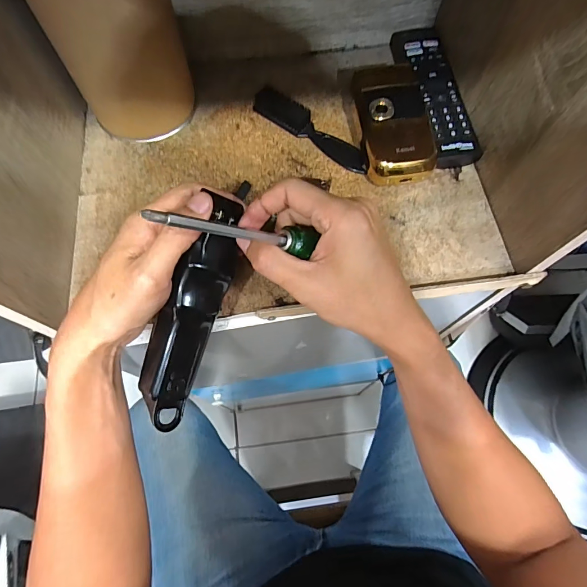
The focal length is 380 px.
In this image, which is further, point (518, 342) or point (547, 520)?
point (518, 342)

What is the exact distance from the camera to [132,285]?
240 millimetres

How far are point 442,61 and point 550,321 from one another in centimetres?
89.8

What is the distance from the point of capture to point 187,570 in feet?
1.60

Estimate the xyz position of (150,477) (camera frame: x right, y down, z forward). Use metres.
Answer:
(-0.218, 0.281, 0.579)

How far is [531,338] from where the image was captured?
3.550 feet

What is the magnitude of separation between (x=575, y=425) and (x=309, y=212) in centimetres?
110.2

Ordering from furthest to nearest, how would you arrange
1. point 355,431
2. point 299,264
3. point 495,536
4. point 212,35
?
1. point 355,431
2. point 212,35
3. point 495,536
4. point 299,264

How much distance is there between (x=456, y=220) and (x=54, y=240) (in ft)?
1.14

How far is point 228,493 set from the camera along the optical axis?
0.56 meters

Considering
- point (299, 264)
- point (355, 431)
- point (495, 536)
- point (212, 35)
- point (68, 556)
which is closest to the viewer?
point (299, 264)

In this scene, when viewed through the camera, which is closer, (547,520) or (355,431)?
(547,520)

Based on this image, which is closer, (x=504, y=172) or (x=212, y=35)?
(x=504, y=172)

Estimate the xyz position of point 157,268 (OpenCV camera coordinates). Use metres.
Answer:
(-0.087, -0.016, 0.241)

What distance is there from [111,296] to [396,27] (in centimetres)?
40.4

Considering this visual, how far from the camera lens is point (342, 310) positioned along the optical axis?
24.8cm

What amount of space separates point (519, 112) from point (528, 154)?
0.114ft

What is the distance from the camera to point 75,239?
1.104 feet

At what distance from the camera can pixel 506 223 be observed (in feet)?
1.08

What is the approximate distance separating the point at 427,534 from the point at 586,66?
52.2cm

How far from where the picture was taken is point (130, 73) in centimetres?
30.8

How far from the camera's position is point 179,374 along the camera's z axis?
0.28 m

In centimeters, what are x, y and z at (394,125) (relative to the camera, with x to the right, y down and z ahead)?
(9.0, -15.0, 33.8)
